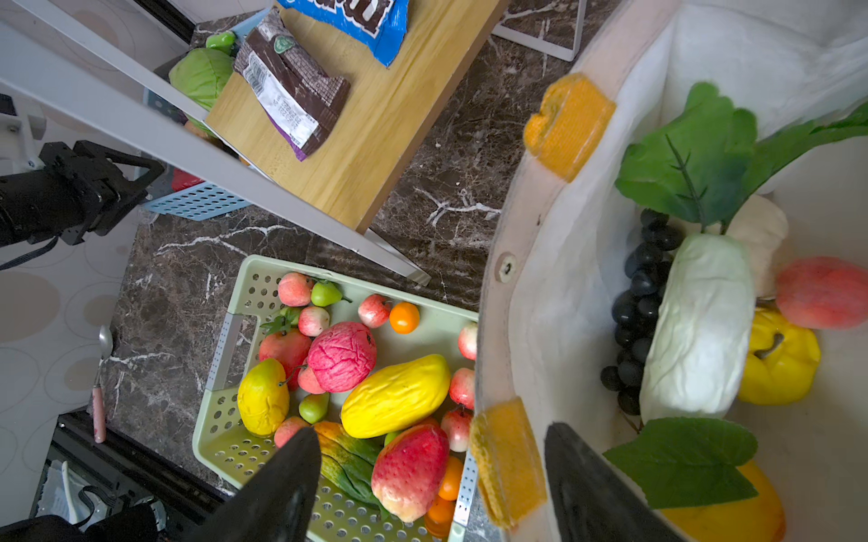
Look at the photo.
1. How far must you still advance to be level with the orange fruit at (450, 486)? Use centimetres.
9.8 centimetres in the pointing direction.
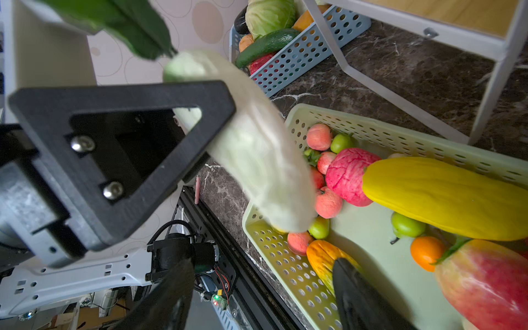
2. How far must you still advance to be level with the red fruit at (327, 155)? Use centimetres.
18.9 centimetres in the pointing direction.
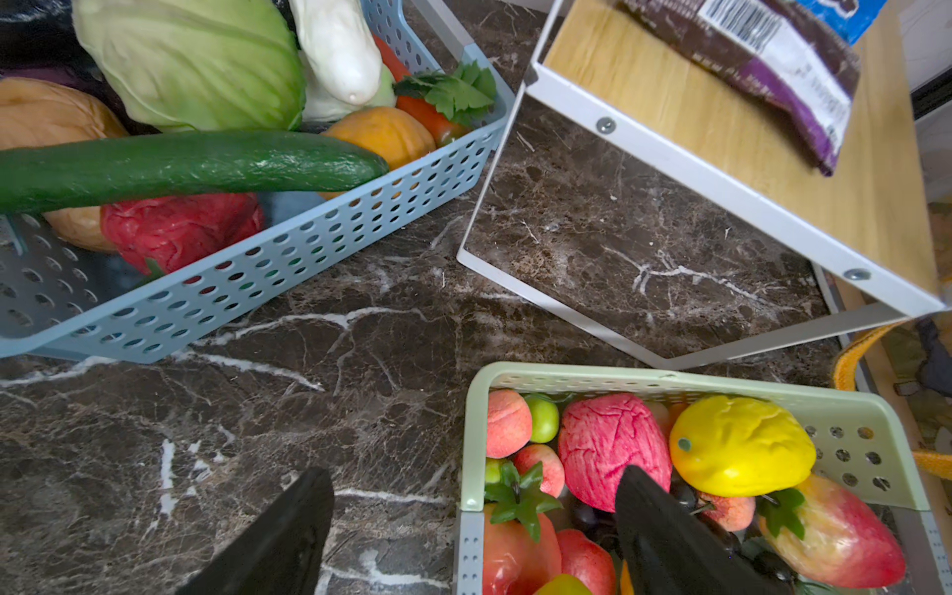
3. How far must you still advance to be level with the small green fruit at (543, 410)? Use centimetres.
10.7 centimetres in the pointing direction.
